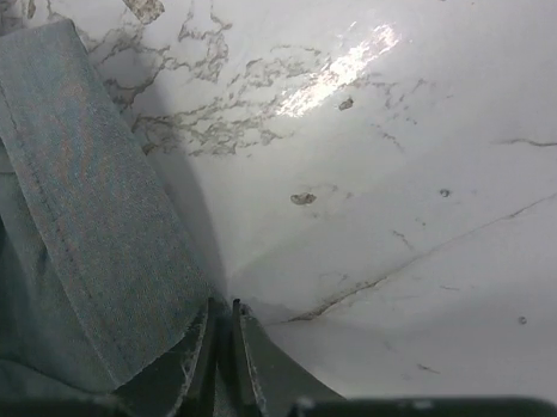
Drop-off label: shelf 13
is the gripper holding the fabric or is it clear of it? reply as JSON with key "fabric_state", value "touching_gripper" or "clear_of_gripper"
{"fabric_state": "touching_gripper"}
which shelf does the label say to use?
Shelf 13
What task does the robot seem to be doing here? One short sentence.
It seems to be handling a piece of cloth on a table, maybe to fold it.
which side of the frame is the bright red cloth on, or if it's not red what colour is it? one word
Grey
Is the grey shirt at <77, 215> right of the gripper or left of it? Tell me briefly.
With respect to the fingers, the grey shirt at <77, 215> is located on the left.
